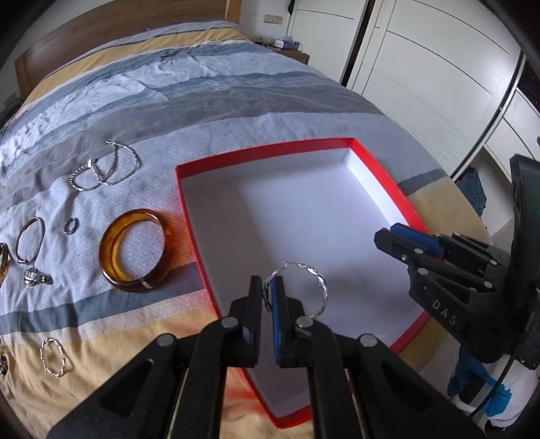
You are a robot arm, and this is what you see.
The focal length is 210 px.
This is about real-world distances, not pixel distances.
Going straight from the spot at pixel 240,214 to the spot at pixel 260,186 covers 4.0 centimeters.
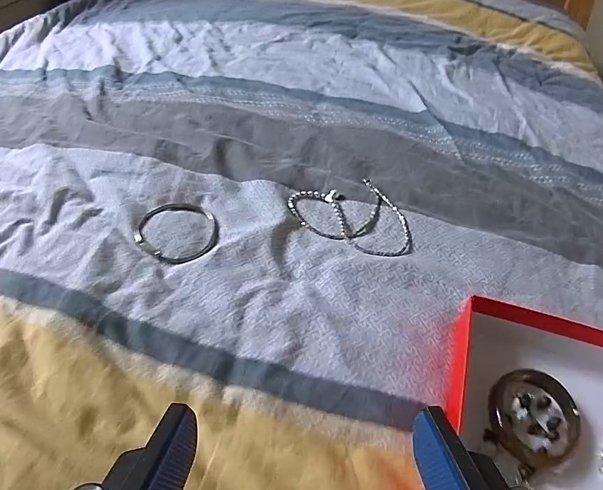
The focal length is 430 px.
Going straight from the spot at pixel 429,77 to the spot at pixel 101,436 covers 72.0 centimeters.
